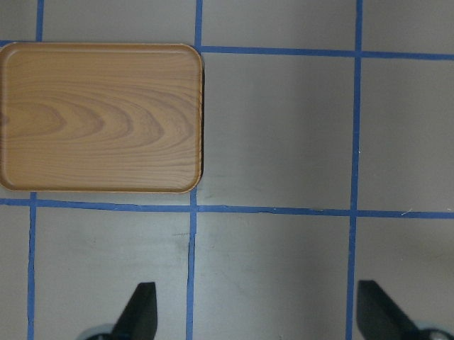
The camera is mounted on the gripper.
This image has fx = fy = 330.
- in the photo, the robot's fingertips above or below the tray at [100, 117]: below
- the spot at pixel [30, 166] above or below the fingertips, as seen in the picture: above
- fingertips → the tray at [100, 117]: 42 centimeters
